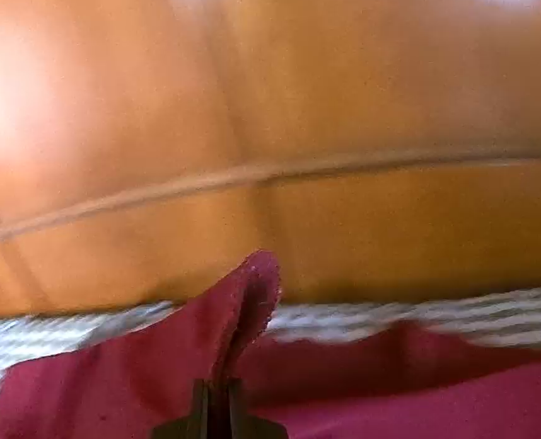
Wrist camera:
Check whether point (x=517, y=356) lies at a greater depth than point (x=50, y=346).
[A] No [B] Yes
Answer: [A]
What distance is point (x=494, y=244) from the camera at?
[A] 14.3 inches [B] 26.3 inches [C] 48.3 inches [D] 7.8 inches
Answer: [A]
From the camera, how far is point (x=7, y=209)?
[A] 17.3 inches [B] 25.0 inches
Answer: [A]
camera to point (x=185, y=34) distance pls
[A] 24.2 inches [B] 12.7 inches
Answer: [B]
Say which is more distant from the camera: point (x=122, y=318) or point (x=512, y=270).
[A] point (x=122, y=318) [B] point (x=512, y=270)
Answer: [A]
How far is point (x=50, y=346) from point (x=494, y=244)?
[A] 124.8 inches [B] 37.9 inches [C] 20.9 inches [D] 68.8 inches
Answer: [C]
